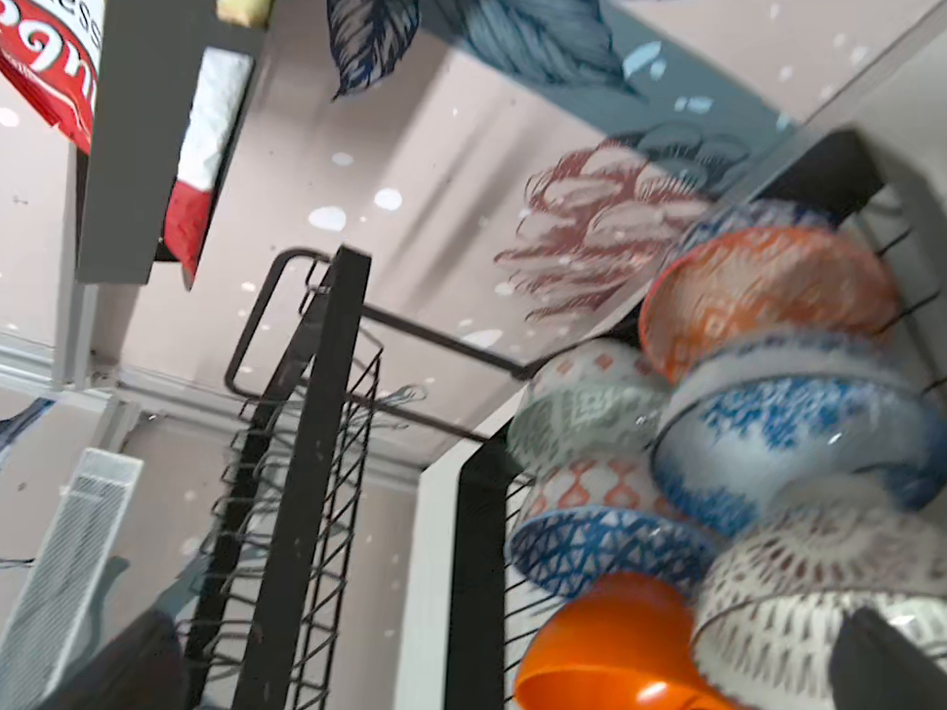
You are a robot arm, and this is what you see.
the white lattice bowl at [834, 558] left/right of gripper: right
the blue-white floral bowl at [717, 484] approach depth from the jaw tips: 15.8 centimetres
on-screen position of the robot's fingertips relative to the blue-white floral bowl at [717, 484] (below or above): below
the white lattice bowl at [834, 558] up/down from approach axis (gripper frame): 8.3 centimetres down
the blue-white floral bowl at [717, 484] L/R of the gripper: right
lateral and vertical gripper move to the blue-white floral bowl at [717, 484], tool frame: 9.6 centimetres right / 12.5 centimetres down
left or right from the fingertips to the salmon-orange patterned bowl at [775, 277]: right
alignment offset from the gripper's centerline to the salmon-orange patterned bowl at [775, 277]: 12.3 centimetres right / 5.0 centimetres down
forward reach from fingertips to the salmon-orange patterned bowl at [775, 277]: 19.9 centimetres
